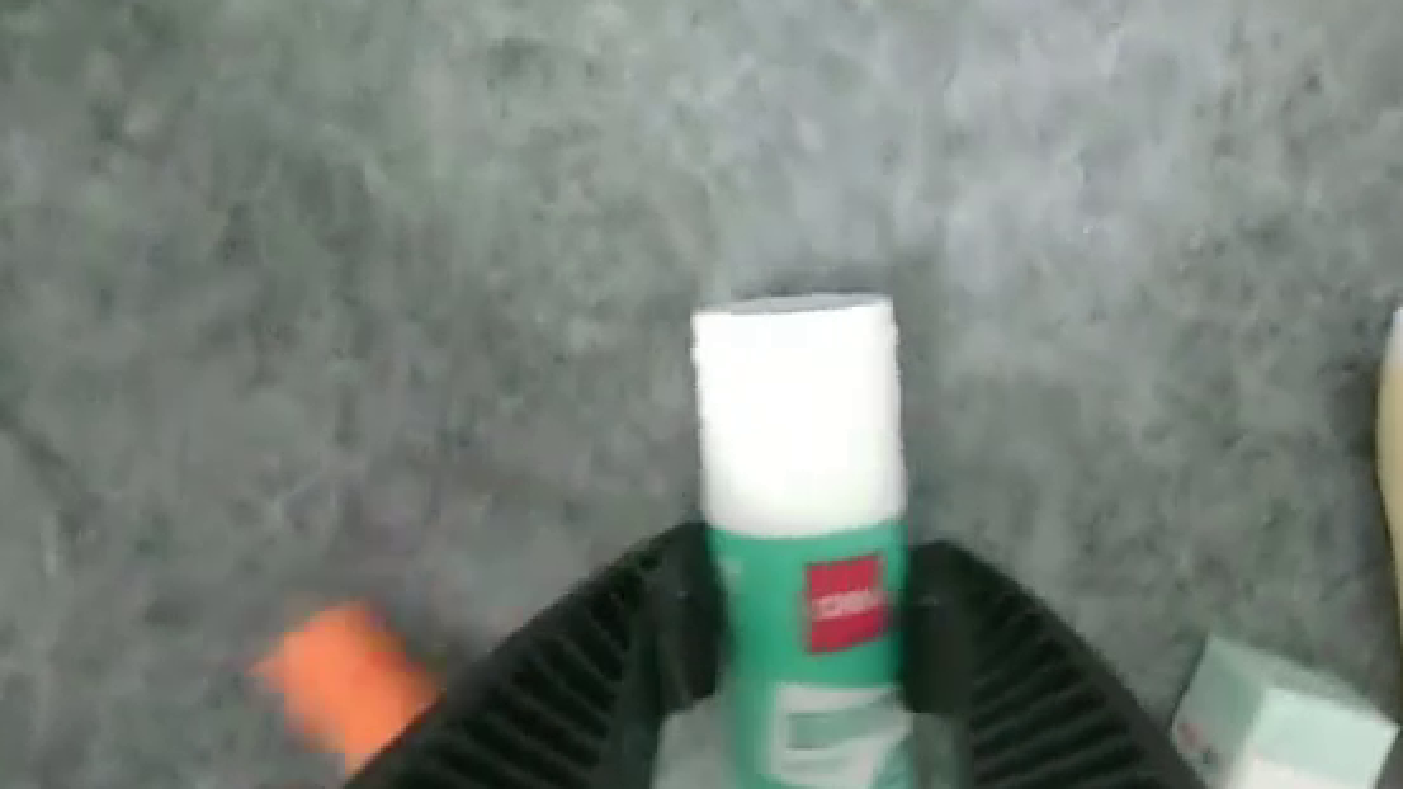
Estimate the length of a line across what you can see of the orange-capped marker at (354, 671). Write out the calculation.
Actual size ~ 1.5 cm
Endpoints: (296, 730), (393, 633)
Size in the image = sqrt((393 - 296)**2 + (730 - 633)**2) = 137 px
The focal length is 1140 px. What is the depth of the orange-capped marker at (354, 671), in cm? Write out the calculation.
Depth = focal length * actual size / size in the image = 1140 * 1.5 / 137 = 12.5 cm
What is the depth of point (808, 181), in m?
0.12
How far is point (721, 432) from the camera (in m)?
0.11
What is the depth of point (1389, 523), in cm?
12.7
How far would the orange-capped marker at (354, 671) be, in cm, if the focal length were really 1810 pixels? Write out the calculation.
Depth = focal length * actual size / size in the image = 1810 * 1.5 / 137 = 19.8 cm
